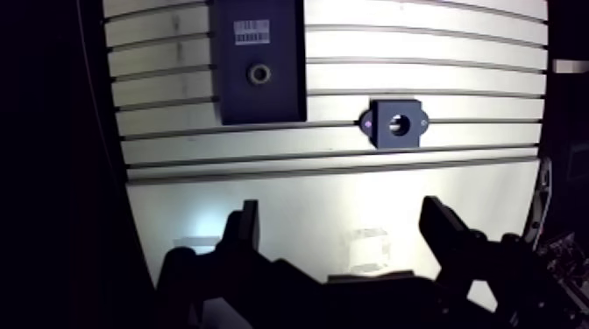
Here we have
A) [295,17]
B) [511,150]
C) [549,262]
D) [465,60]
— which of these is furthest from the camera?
[549,262]

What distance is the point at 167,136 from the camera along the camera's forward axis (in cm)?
51.9

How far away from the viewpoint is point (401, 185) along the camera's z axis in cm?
54.9

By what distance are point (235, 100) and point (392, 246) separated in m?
0.38

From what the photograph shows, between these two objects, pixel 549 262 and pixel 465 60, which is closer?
pixel 465 60

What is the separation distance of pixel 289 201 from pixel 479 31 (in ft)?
1.45

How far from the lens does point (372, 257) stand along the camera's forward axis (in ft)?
1.96

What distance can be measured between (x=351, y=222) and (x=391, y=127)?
0.18 meters

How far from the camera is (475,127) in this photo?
525 mm

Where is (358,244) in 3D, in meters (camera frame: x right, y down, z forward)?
(0.139, 0.139, 0.586)

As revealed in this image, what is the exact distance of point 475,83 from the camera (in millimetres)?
497

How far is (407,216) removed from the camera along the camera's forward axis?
0.57m

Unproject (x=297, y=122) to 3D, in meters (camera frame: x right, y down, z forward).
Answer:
(0.024, -0.070, 0.521)

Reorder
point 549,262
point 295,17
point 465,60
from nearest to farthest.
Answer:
point 295,17 < point 465,60 < point 549,262

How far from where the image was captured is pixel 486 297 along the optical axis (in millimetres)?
659

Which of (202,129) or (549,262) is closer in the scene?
(202,129)

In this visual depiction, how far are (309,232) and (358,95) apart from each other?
0.24m

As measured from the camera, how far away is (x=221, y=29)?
45.6 cm

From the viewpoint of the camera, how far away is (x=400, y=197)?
55.7 cm

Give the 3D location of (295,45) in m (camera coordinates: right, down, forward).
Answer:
(0.020, -0.179, 0.468)

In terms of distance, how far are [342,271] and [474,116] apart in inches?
14.77

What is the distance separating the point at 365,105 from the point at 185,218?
1.147ft

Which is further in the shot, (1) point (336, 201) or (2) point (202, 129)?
(1) point (336, 201)
